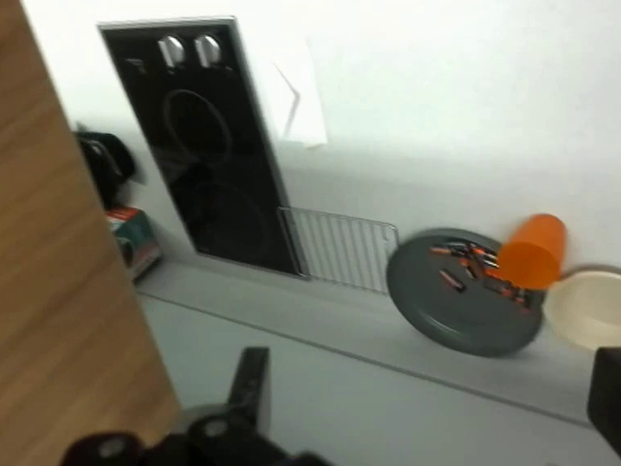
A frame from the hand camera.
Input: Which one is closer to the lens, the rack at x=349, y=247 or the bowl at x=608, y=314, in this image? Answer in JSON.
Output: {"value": "bowl"}
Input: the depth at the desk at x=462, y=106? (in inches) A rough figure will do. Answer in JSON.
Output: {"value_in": 29}
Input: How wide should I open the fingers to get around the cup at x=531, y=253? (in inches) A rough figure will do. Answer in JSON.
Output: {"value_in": 3}
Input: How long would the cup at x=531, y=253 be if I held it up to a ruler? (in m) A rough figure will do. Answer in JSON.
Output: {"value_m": 0.10}
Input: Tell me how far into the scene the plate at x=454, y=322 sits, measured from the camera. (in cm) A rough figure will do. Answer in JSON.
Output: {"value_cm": 99}
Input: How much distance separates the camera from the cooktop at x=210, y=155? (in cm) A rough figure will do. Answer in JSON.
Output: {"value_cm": 107}
